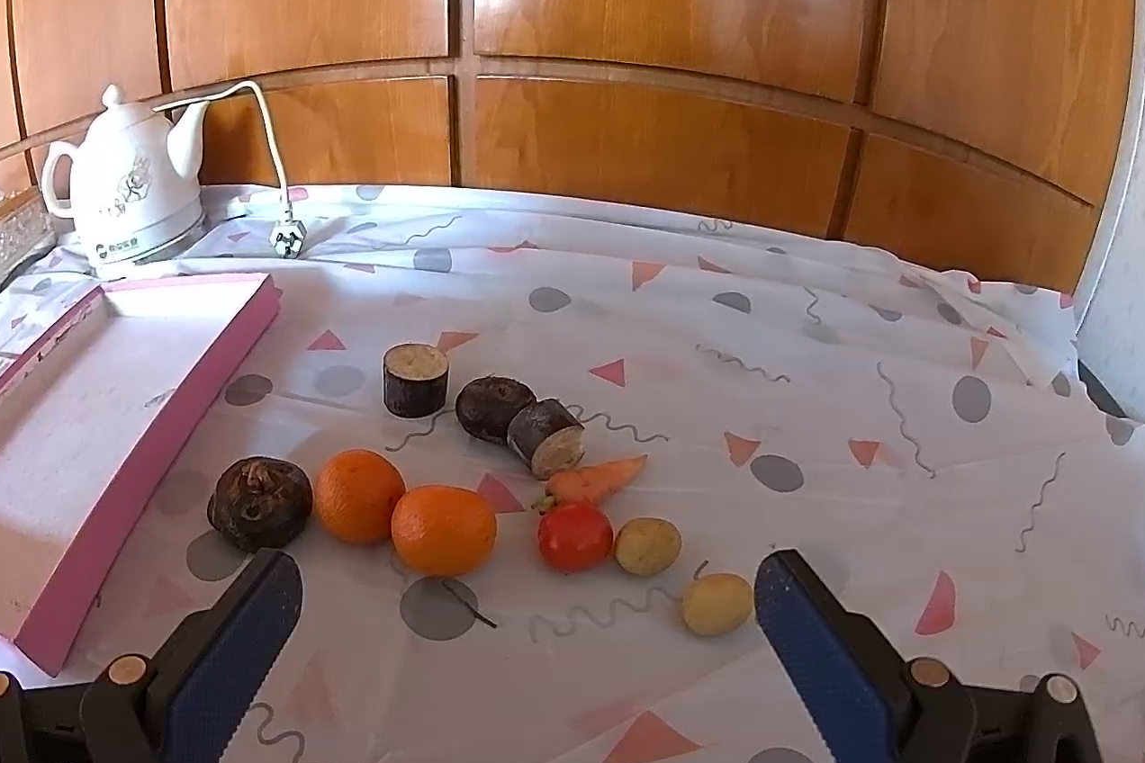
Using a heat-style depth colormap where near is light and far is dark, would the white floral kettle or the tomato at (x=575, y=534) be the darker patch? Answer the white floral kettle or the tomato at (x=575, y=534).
the white floral kettle
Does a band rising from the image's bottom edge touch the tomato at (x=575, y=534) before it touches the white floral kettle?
yes
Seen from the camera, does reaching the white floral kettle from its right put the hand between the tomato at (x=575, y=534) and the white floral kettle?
yes
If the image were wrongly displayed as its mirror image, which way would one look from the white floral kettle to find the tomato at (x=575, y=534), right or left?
left
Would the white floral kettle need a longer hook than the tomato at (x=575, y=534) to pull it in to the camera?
yes
